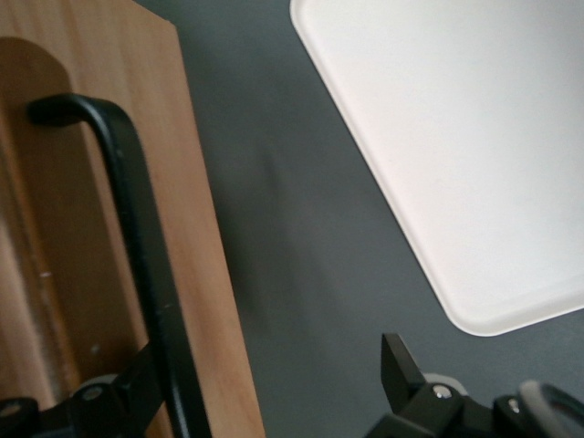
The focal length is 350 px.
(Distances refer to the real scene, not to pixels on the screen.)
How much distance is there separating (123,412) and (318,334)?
1.099ft

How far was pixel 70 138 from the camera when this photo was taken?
124 millimetres

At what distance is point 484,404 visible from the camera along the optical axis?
359 mm

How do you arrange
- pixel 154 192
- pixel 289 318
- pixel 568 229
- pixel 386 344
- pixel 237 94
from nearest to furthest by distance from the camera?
pixel 386 344, pixel 154 192, pixel 568 229, pixel 237 94, pixel 289 318

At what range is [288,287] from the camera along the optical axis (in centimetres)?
39.7

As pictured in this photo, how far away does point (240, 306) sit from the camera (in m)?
0.420

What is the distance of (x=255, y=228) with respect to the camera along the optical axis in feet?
1.299

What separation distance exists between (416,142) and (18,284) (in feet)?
1.036

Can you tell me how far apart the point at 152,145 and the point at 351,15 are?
0.258 metres

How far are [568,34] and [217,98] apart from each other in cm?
32.3

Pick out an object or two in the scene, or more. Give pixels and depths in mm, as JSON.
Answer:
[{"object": "handle", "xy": [138, 237], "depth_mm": 101}]

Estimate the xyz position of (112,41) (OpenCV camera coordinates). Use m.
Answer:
(-0.079, -0.077, 0.150)

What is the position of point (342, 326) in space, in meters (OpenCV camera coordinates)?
(0.051, 0.118, 0.387)

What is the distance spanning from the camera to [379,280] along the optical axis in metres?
0.367

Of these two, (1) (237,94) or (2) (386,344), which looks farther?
(1) (237,94)

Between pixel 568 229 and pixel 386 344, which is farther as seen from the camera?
pixel 568 229

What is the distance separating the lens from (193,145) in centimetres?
19.7

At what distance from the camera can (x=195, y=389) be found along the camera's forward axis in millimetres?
110
